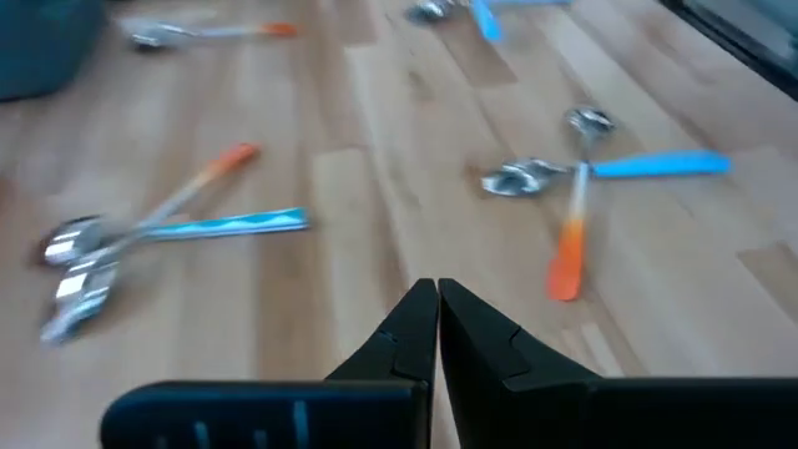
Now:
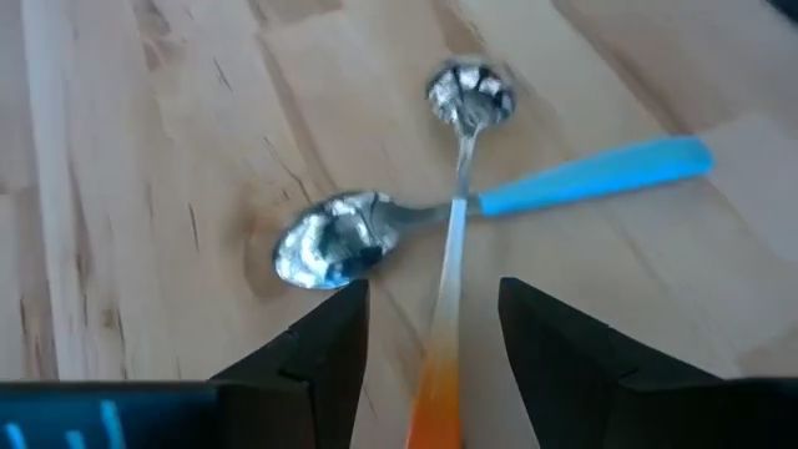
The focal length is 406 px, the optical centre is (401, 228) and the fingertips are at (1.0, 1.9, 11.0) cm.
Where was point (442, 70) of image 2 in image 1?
[570, 110]
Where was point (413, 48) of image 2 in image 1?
[554, 100]
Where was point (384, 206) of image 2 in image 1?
[542, 167]
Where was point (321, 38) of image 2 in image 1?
[506, 94]
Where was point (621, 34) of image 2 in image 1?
[681, 102]
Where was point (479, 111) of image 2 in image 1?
[593, 129]
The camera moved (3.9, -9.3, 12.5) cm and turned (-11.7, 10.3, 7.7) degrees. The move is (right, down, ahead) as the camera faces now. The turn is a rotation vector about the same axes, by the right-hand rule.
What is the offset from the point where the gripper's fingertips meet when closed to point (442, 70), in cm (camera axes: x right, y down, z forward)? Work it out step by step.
Same point in image 1: (570, 110)
Lens distortion: small
With the camera's turn undone = (570, 110) rotated by (11.7, -10.3, -7.7) degrees = (477, 4)
Disparity in y = 4 - 70 = -66 px
Pixels from centre = 4 - 228 = -224 px
Depth = (focal length * move down - pixels from centre * move ahead) / disparity = (406 * (-9.3) - (-224) * 12.5) / (-66) = (-3775.8 - (-2800)) / (-66) = -975.8 / (-66) = 14.8 cm
Right of the camera = (x - centre x) * depth / focal length = (442 - 401) * 14.8 / 406 = 1.5 cm
Down from the camera = (y - centre y) * depth / focal length = (70 - 228) * 14.8 / 406 = -5.8 cm
Offset = (right, down, depth) - fingertips = (1.5, -5.8, 14.8) - (1.0, 1.9, 11.0) = (0.5, -7.7, 3.8) cm
Between the fingers? no
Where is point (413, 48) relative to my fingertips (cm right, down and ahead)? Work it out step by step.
Same point in image 1: (554, 100)
Lens distortion: small
With the camera's turn undone = (554, 100) rotated by (11.7, -10.3, -7.7) degrees = (461, -6)
Disparity in y = -6 - 48 = -54 px
Pixels from centre = -6 - 228 = -234 px
Depth = (focal length * move down - pixels from centre * move ahead) / disparity = (406 * (-9.3) - (-234) * 12.5) / (-54) = (-3775.8 - (-2925)) / (-54) = -850.8 / (-54) = 15.8 cm
Right of the camera = (x - centre x) * depth / focal length = (413 - 401) * 15.8 / 406 = 0.5 cm
Down from the camera = (y - centre y) * depth / focal length = (48 - 228) * 15.8 / 406 = -7.0 cm
Offset = (right, down, depth) - fingertips = (0.5, -7.0, 15.8) - (1.0, 1.9, 11.0) = (-0.5, -8.9, 4.8) cm
Between the fingers? no
